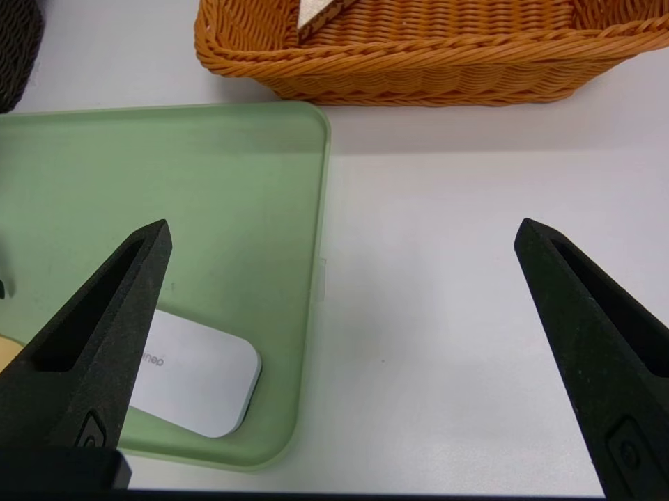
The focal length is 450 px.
depth difference (the tray at pixel (x=132, y=116) farther than the spot at pixel (x=468, y=232)):
7.3 centimetres
